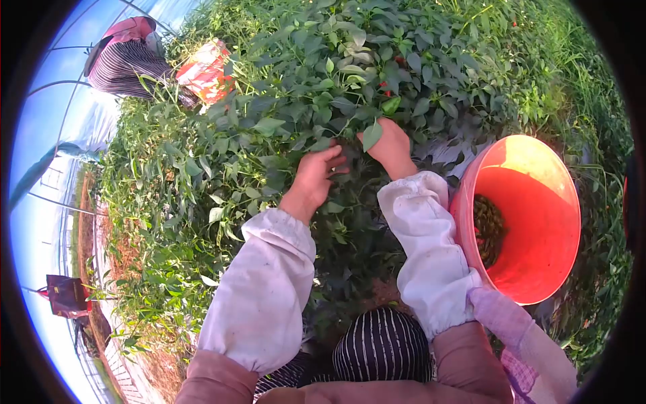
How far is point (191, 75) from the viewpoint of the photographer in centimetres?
69.6

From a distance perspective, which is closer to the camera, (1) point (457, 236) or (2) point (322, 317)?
(1) point (457, 236)

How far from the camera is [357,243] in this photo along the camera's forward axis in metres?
0.400

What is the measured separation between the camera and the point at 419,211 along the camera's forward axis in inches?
11.23

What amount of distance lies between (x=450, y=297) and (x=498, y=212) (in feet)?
1.623

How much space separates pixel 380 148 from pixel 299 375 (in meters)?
0.538

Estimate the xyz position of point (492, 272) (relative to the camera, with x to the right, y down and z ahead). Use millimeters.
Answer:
(493, 204, 430)

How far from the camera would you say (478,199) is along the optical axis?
52.6 cm

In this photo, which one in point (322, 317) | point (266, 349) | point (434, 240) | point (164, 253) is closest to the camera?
point (266, 349)

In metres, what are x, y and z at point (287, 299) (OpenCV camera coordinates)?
(-0.053, 0.137, 0.268)

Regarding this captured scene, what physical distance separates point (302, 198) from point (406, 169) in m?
0.182

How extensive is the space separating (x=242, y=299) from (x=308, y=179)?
216mm

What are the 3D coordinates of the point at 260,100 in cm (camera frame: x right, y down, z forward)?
(-11.4, -18.2, 32.0)

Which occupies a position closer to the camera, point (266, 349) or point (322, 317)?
point (266, 349)

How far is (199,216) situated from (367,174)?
481 mm

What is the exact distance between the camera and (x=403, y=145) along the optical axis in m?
0.334

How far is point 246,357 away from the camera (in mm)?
179

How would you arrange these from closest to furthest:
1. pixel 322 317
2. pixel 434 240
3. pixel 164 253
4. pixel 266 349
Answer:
pixel 266 349 → pixel 434 240 → pixel 164 253 → pixel 322 317

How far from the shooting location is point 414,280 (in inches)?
10.90

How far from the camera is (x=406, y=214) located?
0.295m

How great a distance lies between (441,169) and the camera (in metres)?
0.552

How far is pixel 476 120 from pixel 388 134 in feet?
1.237

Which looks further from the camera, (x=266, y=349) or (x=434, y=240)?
(x=434, y=240)
